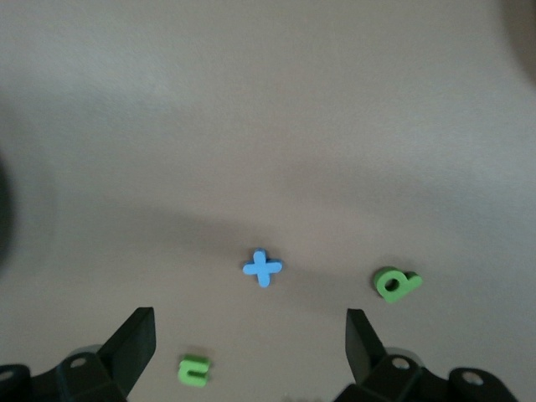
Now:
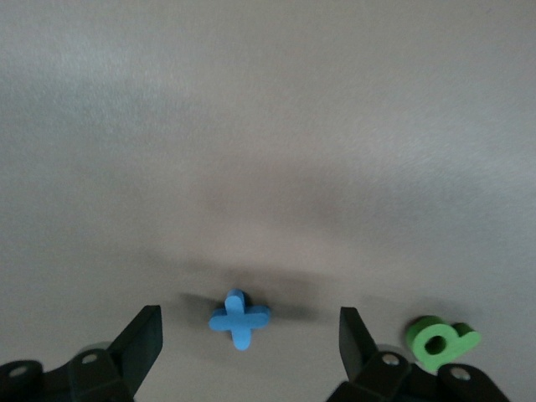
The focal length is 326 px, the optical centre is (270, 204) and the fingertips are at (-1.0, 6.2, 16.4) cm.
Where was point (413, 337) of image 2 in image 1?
[377, 280]
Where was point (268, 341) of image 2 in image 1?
[281, 281]
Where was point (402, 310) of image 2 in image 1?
[370, 262]
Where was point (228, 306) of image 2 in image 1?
[255, 258]
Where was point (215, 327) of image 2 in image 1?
[247, 271]
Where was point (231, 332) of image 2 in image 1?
[257, 275]
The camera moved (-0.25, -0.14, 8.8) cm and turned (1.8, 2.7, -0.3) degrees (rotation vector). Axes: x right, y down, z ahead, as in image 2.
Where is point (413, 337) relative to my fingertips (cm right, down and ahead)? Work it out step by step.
In image 1: (377, 280)
Lens distortion: small
Corrected for the turn = (377, 280) rotated by (-1.8, -2.7, 0.3) degrees = (361, 290)
Parallax in x = 361 - 413 = -52 px
Pixels from centre = 361 - 270 = 91 px
Depth = (focal length · move right - pixels from centre · move ahead) / parallax = (326 · (-0.25) - 91 · 8.8) / (-52) = (-81.5 - 800.8) / (-52) = -882.3 / (-52) = 17.0 cm
Right of the camera = (x - centre x) · depth / focal length = (413 - 270) · 17.0 / 326 = 7.5 cm
Down from the camera = (y - centre y) · depth / focal length = (337 - 204) · 17.0 / 326 = 6.9 cm
Offset = (right, down, depth) - fingertips = (7.5, 6.9, 17.0) - (-1.0, 6.2, 16.4) = (8.5, 0.7, 0.6) cm
Is that point where the fingertips would close? no
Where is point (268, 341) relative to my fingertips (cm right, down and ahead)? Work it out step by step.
In image 1: (281, 281)
Lens distortion: small
Corrected for the turn = (281, 281) rotated by (-1.8, -2.7, 0.3) degrees = (265, 292)
Parallax in y = 292 - 341 = -49 px
Pixels from centre = 292 - 204 = 88 px
Depth = (focal length · move down - pixels from centre · move ahead) / parallax = (326 · (-0.14) - 88 · 8.8) / (-49) = (-45.64 - 774.4) / (-49) = -820.04 / (-49) = 16.7 cm
Right of the camera = (x - centre x) · depth / focal length = (268 - 270) · 16.7 / 326 = -0.1 cm
Down from the camera = (y - centre y) · depth / focal length = (341 - 204) · 16.7 / 326 = 7.0 cm
Offset = (right, down, depth) - fingertips = (-0.1, 7.0, 16.7) - (-1.0, 6.2, 16.4) = (0.9, 0.8, 0.3) cm
Is that point where the fingertips would close? yes
